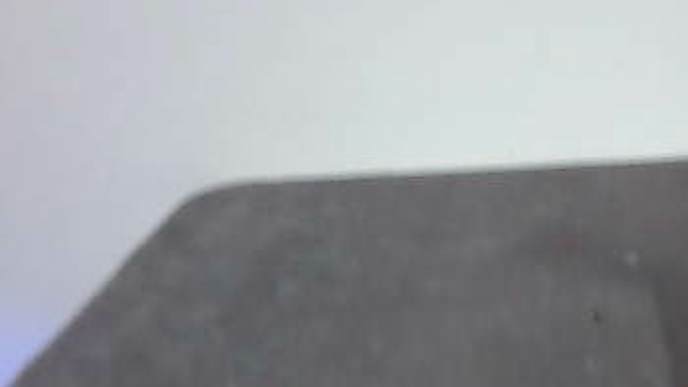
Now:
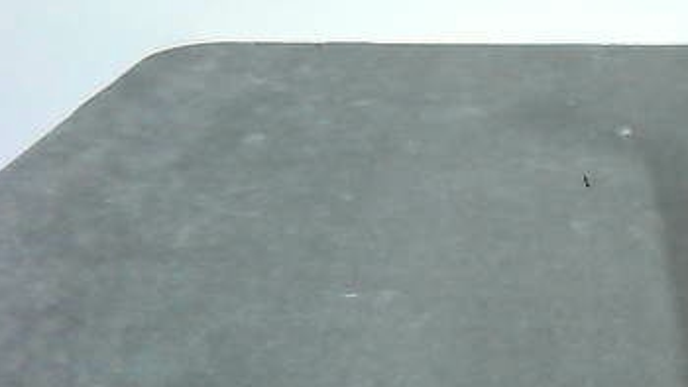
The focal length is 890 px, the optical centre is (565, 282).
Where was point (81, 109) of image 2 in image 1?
[126, 260]
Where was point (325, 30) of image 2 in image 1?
[347, 164]
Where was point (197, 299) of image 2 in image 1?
out of view
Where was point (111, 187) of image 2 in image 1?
[160, 347]
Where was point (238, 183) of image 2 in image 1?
[276, 336]
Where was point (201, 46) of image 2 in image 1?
[233, 185]
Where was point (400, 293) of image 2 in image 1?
out of view
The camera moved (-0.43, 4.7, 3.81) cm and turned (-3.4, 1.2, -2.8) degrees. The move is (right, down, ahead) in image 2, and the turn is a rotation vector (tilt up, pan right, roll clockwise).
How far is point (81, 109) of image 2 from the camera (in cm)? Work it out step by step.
In image 1: (126, 260)
Lens distortion: small
Without the rotation = (126, 260) rotated by (3.4, -1.2, 2.8) degrees = (104, 184)
Shift in y = 184 - 109 = 75 px
Pixels from centre = 184 - 282 = -98 px
Depth = (focal length * move down - pixels from centre * move ahead) / shift = (890 * 4.7 - (-98) * 3.81) / 75 = (4183 - (-373.38)) / 75 = 4556.38 / 75 = 60.8 cm
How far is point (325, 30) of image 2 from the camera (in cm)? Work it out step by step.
In image 1: (347, 164)
Lens distortion: small
Without the rotation = (347, 164) rotated by (3.4, -1.2, 2.8) degrees = (332, 98)
Shift in y = 98 - 30 = 68 px
Pixels from centre = 98 - 282 = -184 px
Depth = (focal length * move down - pixels from centre * move ahead) / shift = (890 * 4.7 - (-184) * 3.81) / 68 = (4183 - (-701.04)) / 68 = 4884.04 / 68 = 71.8 cm
